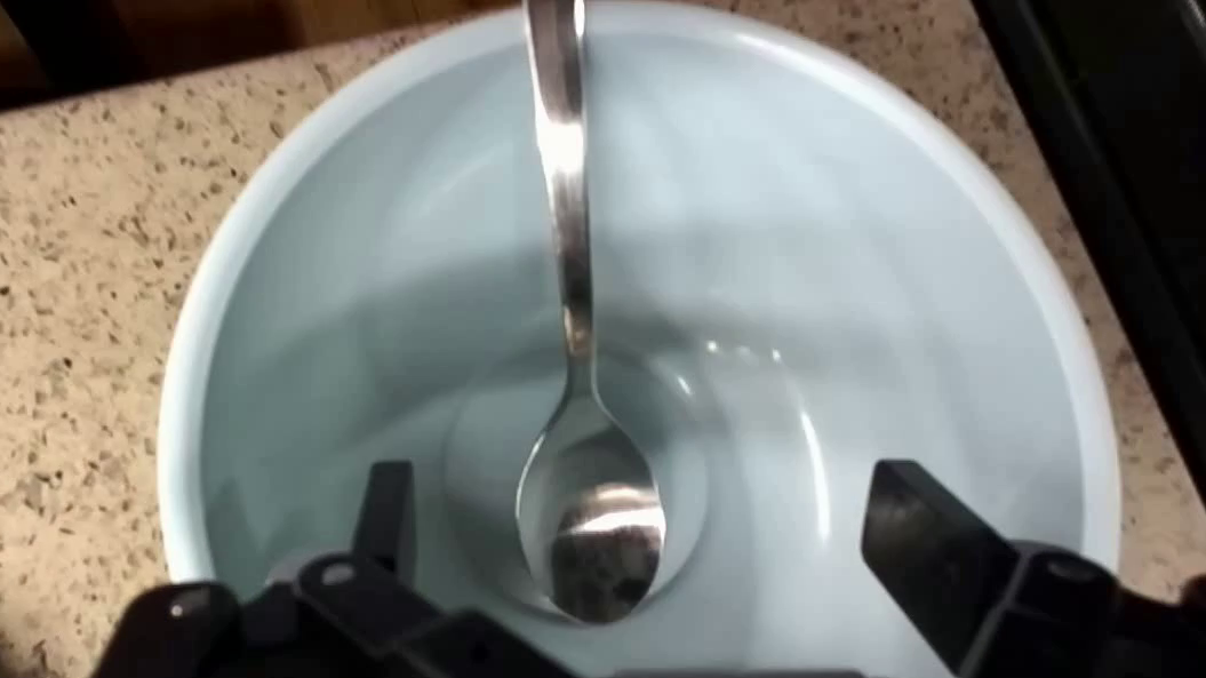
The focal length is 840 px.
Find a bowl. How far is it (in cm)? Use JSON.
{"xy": [843, 329], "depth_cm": 20.4}
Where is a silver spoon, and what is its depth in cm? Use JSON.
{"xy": [589, 507], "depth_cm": 20.7}
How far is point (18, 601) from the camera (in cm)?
21.6
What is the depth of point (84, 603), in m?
0.218
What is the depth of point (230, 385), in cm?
16.4
